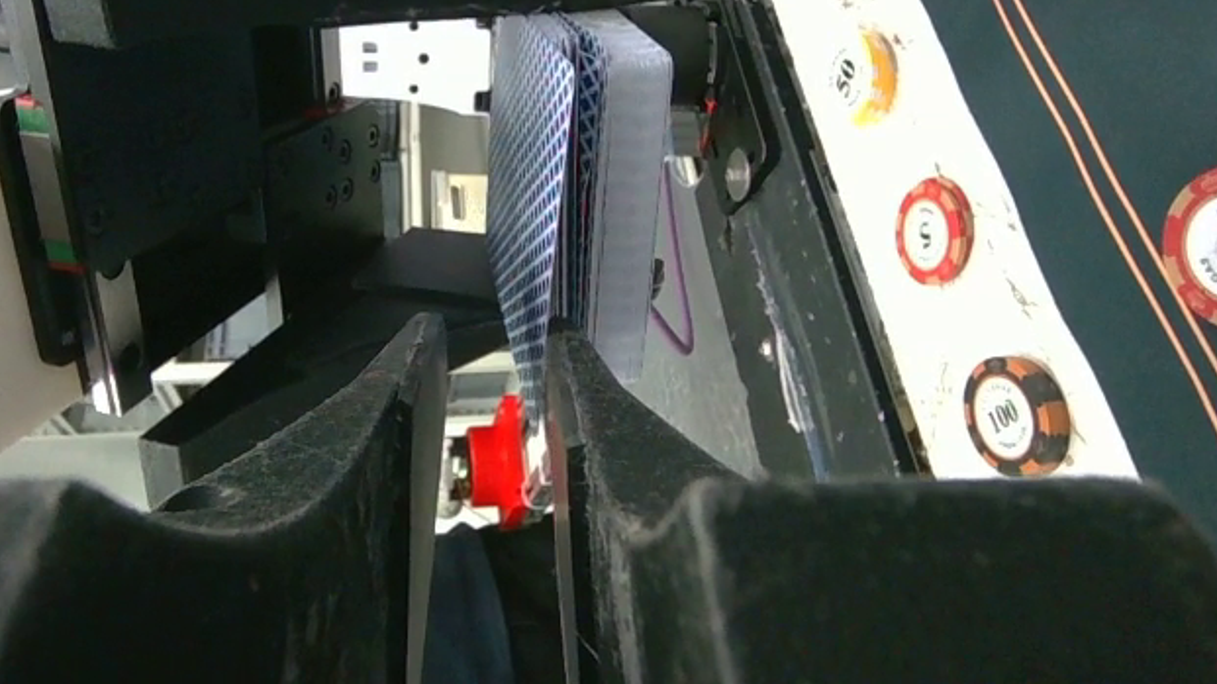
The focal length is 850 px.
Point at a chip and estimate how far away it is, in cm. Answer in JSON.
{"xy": [1018, 420], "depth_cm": 27.6}
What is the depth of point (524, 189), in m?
0.181
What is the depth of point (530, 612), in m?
1.084
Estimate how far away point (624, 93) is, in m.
0.137
